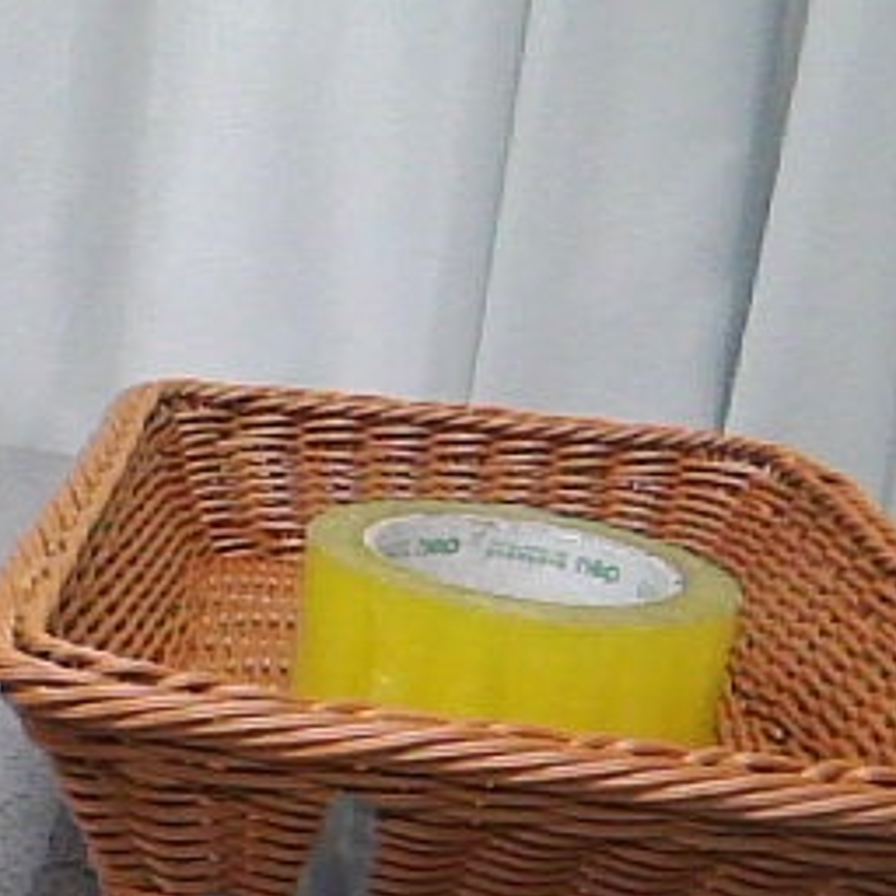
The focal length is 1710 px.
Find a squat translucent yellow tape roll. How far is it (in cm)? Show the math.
Pixel: (463, 610)
Endpoints: (301, 587), (728, 643)
Size in pixels = √((728 − 301)² + (643 − 587)²) = 431 px
Real size ≈ 10.4 cm
Distance = focal length × real size / size in pixels = 1710 × 10.4 / 431 = 41.3 cm
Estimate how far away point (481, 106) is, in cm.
73.2
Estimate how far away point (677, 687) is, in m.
0.402
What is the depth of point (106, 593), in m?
0.437
